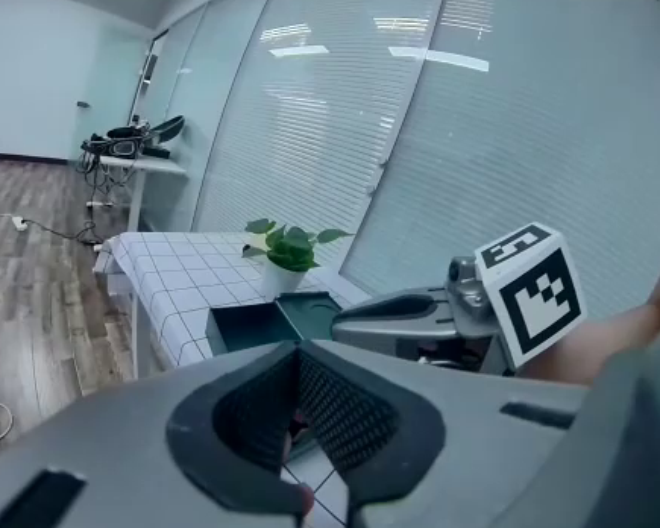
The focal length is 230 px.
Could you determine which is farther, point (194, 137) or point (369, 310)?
point (194, 137)

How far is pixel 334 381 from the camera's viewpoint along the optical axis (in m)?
0.085

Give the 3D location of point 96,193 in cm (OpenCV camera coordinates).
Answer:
(-253.7, -69.9, 165.5)

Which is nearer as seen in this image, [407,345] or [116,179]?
[407,345]

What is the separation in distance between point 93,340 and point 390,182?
1.527m

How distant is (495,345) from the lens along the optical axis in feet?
0.458

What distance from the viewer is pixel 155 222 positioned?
69.22 inches

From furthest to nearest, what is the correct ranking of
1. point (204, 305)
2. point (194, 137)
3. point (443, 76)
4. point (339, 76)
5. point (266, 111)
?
point (194, 137)
point (266, 111)
point (339, 76)
point (443, 76)
point (204, 305)

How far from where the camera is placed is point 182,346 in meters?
0.316

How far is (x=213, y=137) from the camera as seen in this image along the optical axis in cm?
120.2

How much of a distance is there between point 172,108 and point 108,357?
207.1cm

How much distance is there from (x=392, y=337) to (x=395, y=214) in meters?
0.661

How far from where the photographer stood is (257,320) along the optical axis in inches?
16.36

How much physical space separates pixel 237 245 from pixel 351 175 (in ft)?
1.586

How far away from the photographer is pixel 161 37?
1.778m

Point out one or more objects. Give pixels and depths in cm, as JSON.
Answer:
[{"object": "box", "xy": [257, 325], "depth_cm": 42.0}]

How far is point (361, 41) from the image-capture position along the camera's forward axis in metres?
0.690

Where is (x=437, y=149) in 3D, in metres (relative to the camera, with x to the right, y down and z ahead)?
(0.358, -0.356, 0.663)
